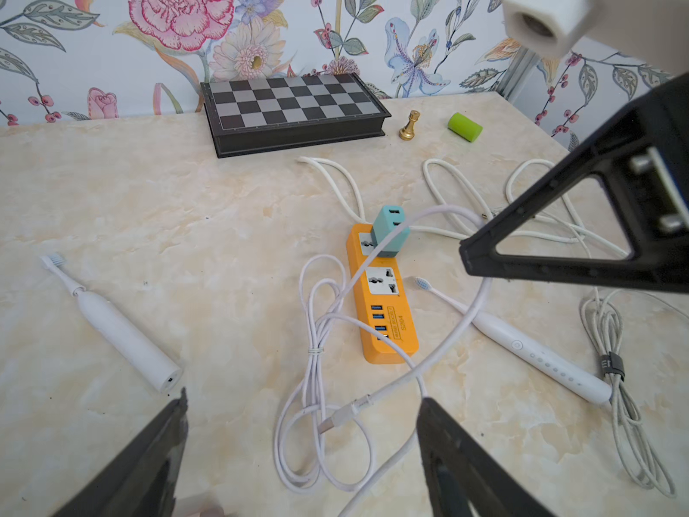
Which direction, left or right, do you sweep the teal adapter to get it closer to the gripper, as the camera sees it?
left

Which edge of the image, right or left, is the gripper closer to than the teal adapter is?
left

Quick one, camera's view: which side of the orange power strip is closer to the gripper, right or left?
left

